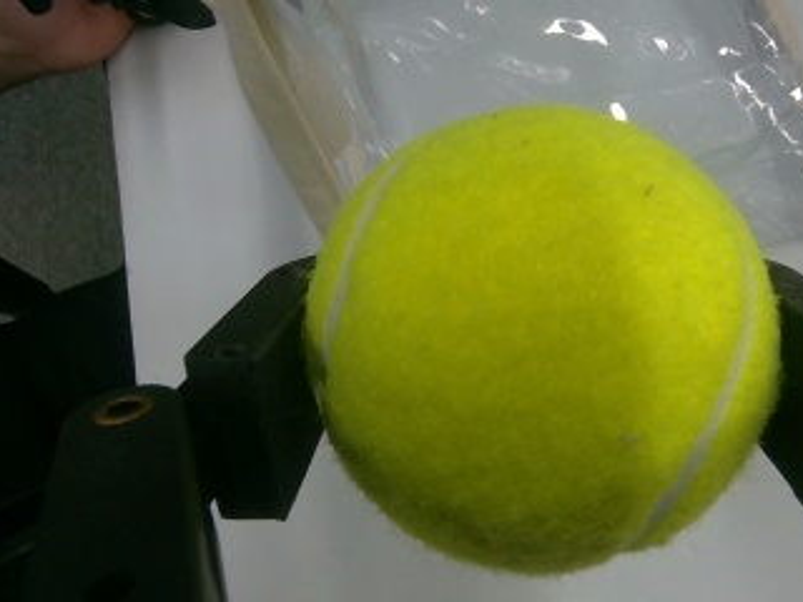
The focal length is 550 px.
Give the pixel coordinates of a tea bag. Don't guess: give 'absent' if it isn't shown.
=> absent
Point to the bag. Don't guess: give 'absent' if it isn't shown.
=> <656, 101>
